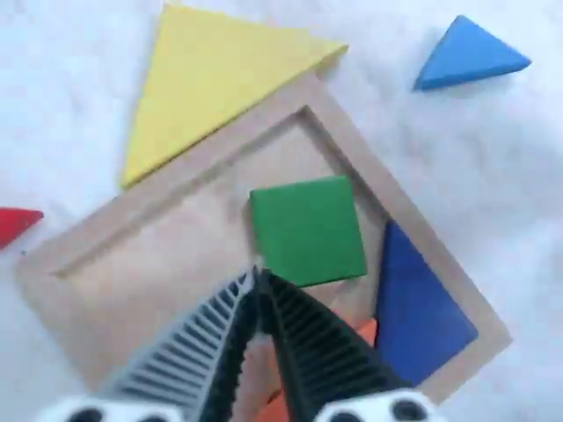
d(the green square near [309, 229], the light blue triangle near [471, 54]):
92 millimetres.
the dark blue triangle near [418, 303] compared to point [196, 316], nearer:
Point [196, 316].
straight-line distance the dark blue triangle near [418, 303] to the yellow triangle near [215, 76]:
106 millimetres.
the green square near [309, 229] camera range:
136 millimetres.
